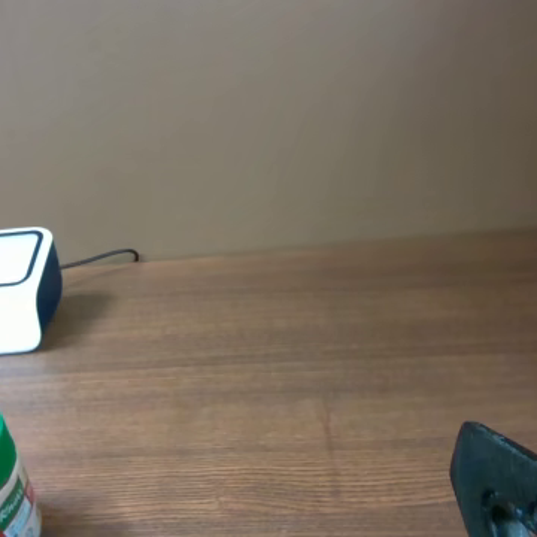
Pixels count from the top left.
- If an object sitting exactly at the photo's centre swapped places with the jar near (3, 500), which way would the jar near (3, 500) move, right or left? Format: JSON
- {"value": "right"}
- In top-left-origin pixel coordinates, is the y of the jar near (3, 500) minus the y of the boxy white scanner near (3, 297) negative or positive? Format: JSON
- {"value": "positive"}
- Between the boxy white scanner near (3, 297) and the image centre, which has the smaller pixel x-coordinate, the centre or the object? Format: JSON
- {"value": "the object"}
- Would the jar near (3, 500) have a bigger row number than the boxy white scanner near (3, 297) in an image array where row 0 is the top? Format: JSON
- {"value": "yes"}
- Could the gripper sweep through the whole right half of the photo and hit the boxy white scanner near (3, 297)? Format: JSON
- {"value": "no"}
